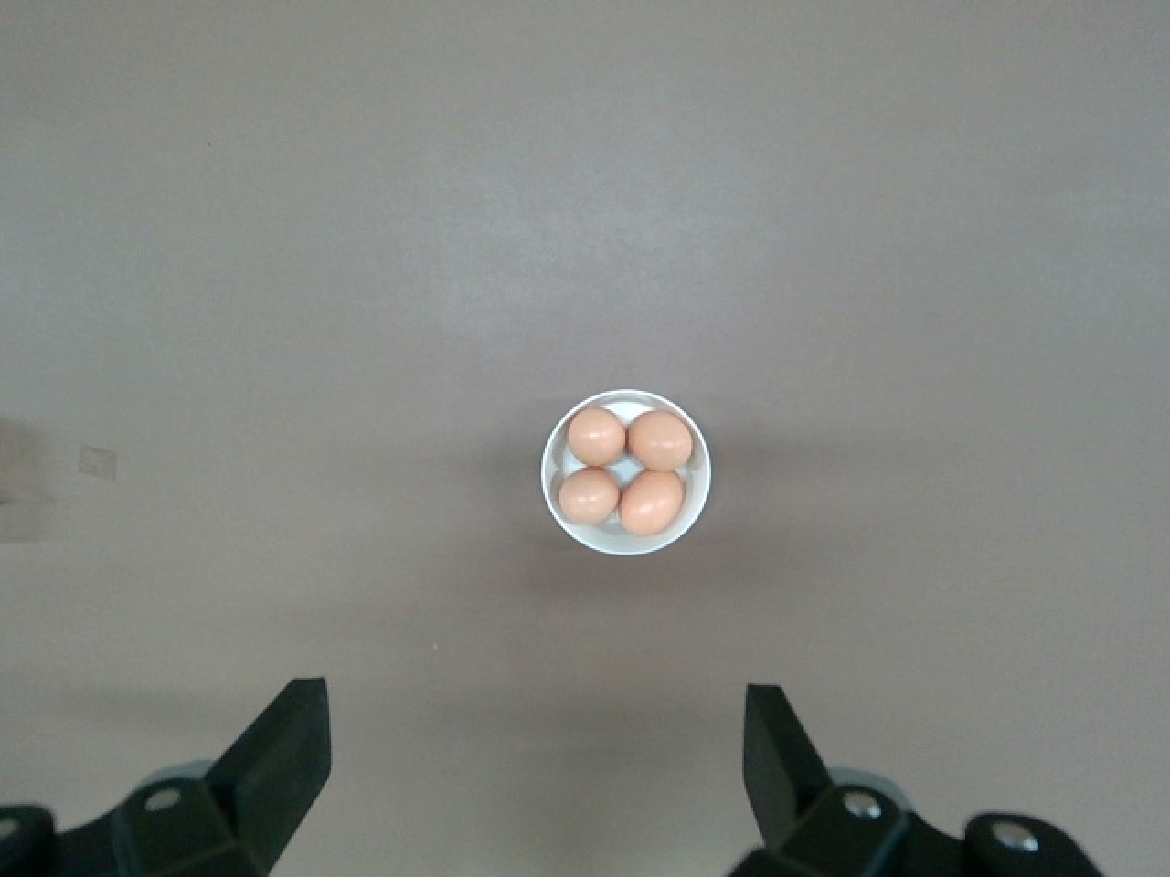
Does the top egg at column 595, row 437 stretch wider than 10 cm? True or false? False
How far should the jaws open to grab the white bowl at column 607, row 538? 12.0 cm
Estimate how far from the lens the top egg at column 595, row 437 is. 49.0 cm
How far is the white bowl at column 607, row 538 away from the top egg at column 595, row 437? 7.7 cm
what is distance of the white bowl at column 607, row 538 to the camera 51.4 cm
